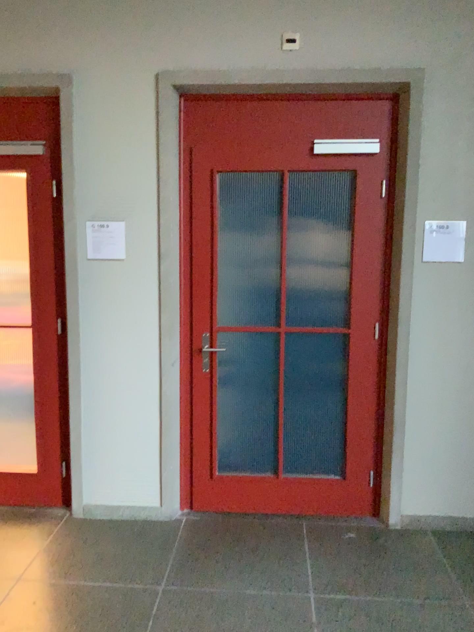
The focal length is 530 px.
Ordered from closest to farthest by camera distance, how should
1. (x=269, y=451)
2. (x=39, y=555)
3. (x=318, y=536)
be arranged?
(x=39, y=555) → (x=318, y=536) → (x=269, y=451)

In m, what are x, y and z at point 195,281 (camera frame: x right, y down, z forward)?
(-0.23, -0.16, 2.95)

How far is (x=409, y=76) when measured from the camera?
2.70m

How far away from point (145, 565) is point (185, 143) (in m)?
2.20

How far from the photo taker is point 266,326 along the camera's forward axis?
118 inches

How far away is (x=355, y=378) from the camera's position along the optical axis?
2.96 metres

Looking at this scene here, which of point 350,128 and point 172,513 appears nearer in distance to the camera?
point 350,128

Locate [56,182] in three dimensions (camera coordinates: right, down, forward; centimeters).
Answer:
(-101, -71, 296)

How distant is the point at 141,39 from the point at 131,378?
182 cm

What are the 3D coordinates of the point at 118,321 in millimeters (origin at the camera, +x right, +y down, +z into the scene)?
(-659, 67, 2949)

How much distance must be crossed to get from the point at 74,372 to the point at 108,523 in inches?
34.6

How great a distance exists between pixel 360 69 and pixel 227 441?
217cm

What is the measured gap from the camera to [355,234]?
113 inches

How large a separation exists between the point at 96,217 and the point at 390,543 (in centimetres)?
237

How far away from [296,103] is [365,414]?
1.76 meters

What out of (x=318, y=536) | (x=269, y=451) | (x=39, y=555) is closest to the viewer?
(x=39, y=555)

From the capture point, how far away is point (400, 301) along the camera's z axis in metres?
2.85

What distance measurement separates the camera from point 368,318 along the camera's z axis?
9.57 ft

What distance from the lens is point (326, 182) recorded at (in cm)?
287

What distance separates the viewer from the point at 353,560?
105 inches

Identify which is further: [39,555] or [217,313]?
[217,313]

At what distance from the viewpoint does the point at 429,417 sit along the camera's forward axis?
291 centimetres
